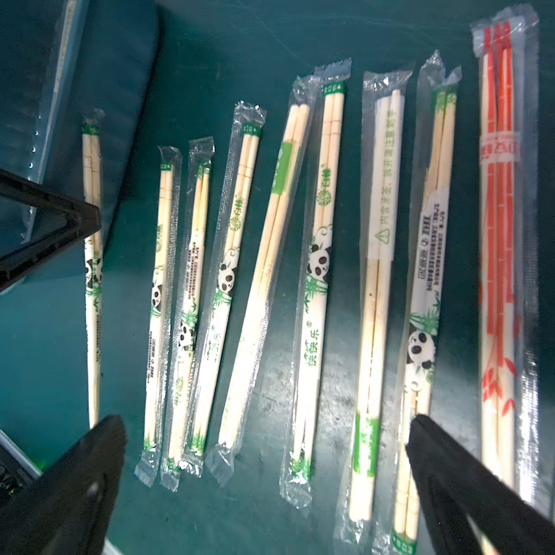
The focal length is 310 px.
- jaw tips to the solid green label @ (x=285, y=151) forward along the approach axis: 4.9 inches
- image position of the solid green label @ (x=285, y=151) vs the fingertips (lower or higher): higher
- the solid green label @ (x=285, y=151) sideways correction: right by 0.6 inches
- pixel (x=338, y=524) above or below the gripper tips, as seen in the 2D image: below
